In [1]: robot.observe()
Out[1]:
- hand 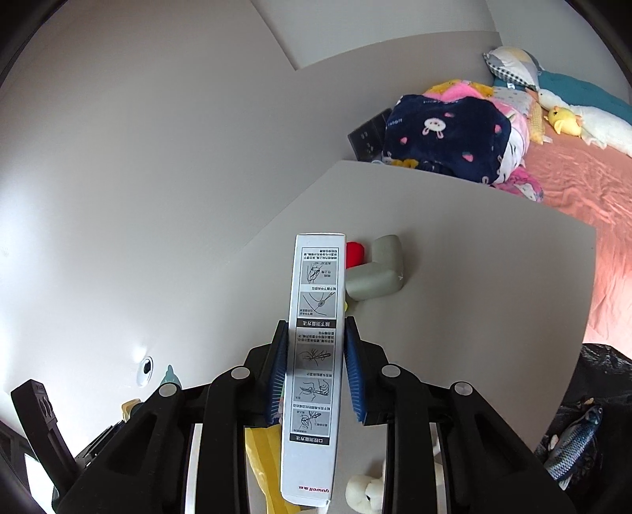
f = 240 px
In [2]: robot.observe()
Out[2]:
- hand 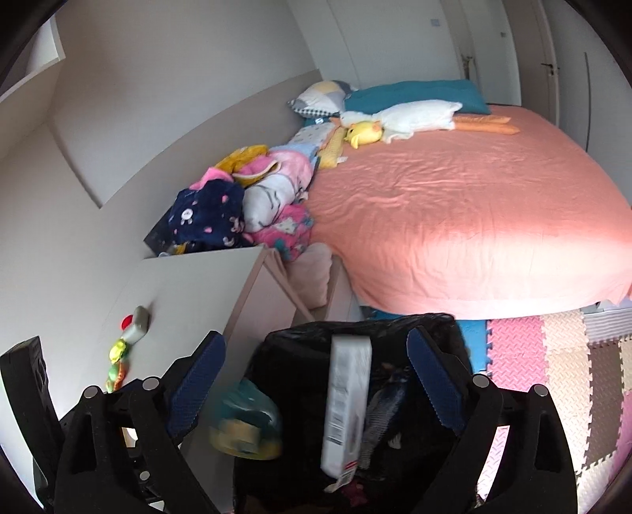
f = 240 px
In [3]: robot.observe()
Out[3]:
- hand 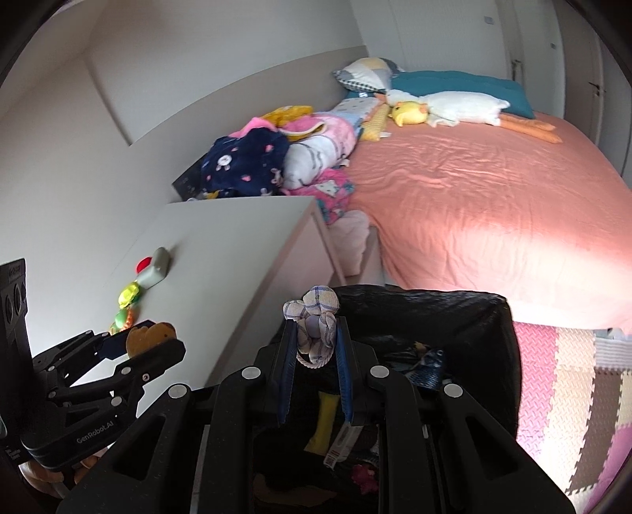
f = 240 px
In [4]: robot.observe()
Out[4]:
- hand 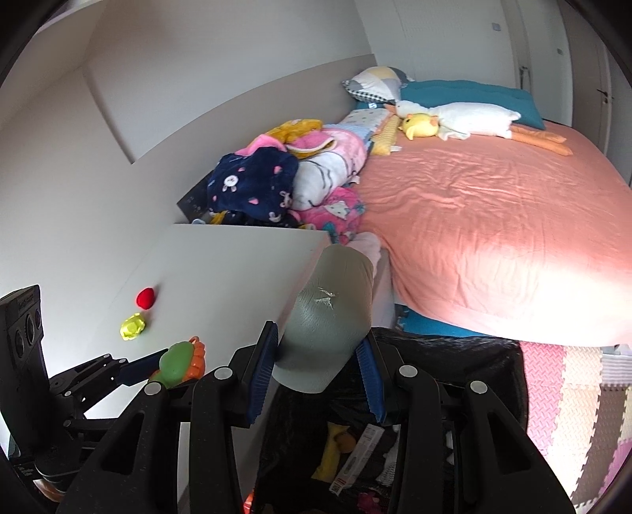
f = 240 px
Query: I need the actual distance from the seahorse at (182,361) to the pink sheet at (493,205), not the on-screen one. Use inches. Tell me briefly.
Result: ~35.0 in
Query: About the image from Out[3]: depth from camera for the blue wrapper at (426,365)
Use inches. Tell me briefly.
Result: Approximately 15.0 in.
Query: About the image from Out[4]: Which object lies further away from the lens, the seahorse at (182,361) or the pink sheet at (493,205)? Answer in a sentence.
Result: The pink sheet is deeper.
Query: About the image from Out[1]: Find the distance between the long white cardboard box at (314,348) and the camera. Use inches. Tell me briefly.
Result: Close to 4.1 in.
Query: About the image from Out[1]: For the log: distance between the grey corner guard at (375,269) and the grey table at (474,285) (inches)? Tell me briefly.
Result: Around 4.1 in.
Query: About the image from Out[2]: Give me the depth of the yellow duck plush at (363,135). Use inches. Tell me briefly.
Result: About 45.6 in.
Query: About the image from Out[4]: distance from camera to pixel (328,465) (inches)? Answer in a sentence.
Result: I'd say 13.4 in.
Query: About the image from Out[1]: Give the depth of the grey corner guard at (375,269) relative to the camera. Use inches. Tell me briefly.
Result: 9.1 in or so.
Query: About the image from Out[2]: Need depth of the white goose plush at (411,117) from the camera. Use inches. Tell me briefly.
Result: Estimated at 42.7 in.
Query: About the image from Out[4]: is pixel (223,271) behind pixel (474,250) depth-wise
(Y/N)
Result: N.
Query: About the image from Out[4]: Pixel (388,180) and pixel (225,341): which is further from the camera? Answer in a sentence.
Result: Pixel (388,180) is more distant.
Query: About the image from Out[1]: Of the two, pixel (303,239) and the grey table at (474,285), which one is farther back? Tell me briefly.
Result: The grey table at (474,285), I'd say.
